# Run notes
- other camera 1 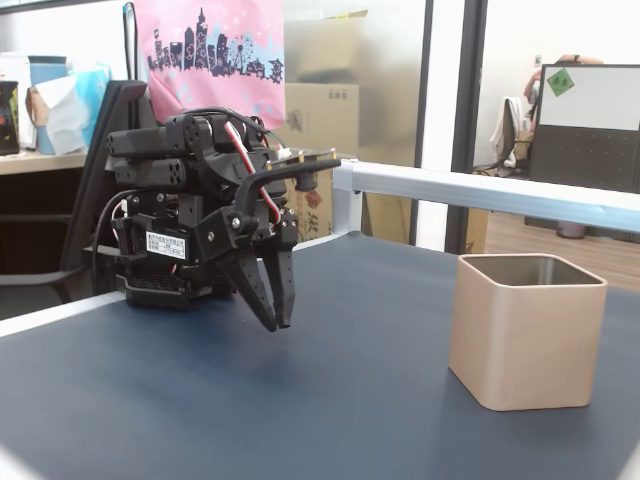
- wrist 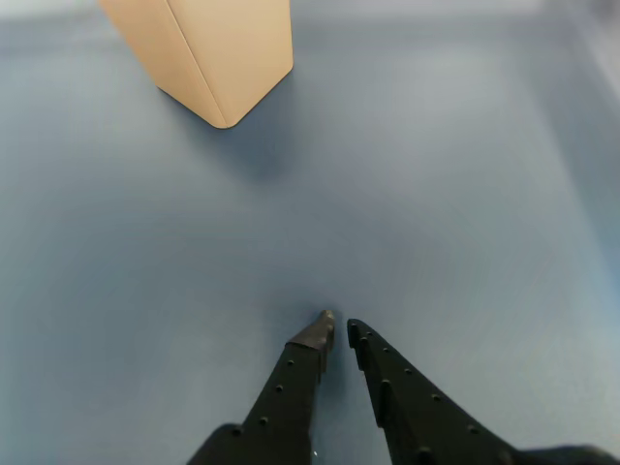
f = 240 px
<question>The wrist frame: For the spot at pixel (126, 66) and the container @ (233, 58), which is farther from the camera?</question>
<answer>The spot at pixel (126, 66)</answer>
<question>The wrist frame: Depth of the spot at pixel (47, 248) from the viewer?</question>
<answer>Roughly 145mm</answer>
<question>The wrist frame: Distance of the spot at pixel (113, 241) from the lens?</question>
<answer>Roughly 144mm</answer>
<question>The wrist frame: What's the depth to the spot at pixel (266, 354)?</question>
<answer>Roughly 125mm</answer>
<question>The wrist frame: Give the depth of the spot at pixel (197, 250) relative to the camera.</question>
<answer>Roughly 141mm</answer>
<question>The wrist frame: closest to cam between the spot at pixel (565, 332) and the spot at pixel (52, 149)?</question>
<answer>The spot at pixel (565, 332)</answer>
